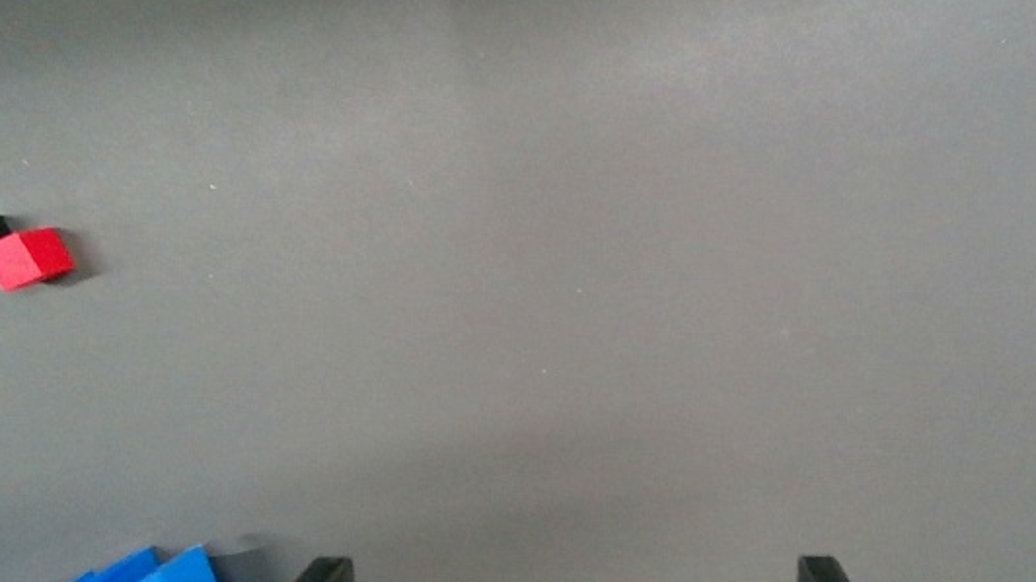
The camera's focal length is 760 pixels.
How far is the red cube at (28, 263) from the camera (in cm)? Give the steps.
Physical size ≈ 3.8 cm
Edges: (18, 232), (34, 281)
Size in the image = √((34 − 18)² + (281 − 232)²) = 52 px
Depth = focal length × physical size / size in the image = 760 × 3.8 / 52 = 55.5 cm
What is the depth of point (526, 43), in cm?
55.0
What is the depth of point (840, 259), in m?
0.573
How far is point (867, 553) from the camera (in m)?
0.619
